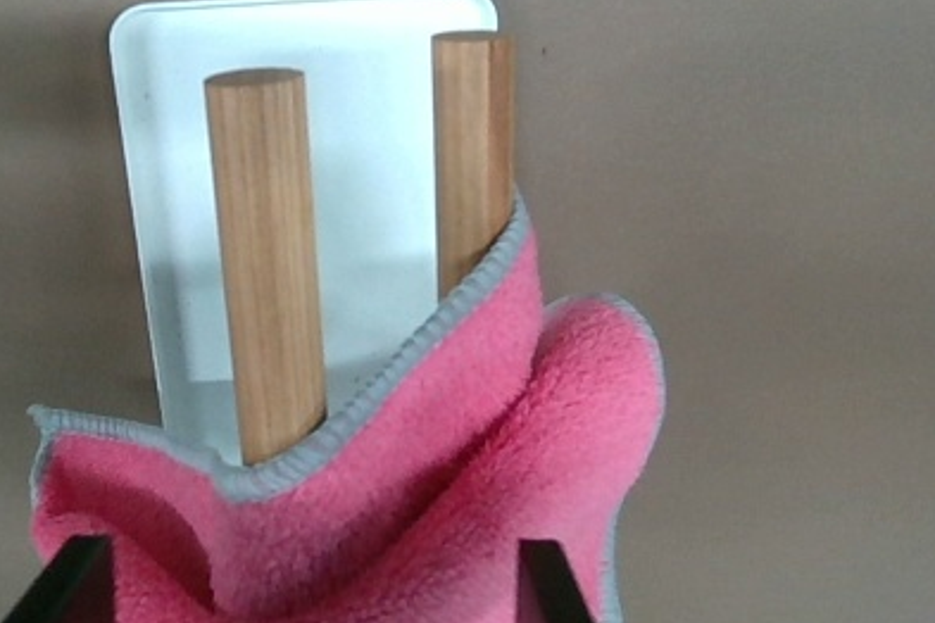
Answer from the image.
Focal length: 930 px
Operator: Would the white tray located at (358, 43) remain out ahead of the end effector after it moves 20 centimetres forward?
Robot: no
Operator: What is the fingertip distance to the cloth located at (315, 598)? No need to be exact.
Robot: roughly 0.01 metres
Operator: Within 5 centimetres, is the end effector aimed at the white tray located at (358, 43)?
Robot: no
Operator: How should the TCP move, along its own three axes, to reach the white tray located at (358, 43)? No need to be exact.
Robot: right by 0.01 metres, up by 0.10 metres, forward by 0.10 metres
